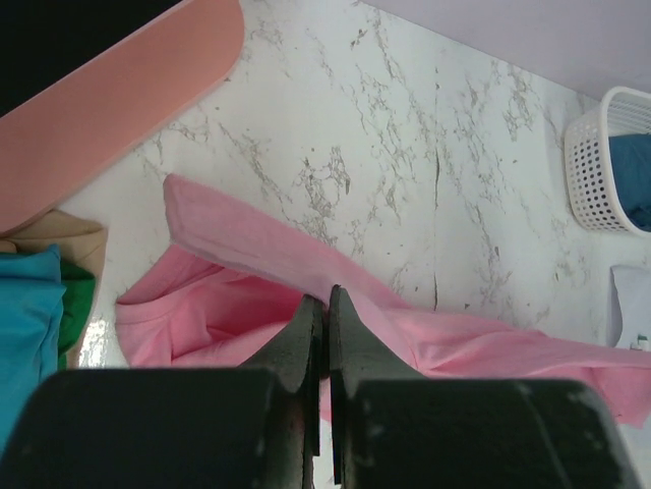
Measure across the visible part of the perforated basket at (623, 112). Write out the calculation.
Actual span: about 20.9 cm
Edges: (607, 92), (607, 230)
Span in pixels = 230 - 92 = 138 px
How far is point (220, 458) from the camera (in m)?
0.03
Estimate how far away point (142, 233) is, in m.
0.39
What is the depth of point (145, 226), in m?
0.40
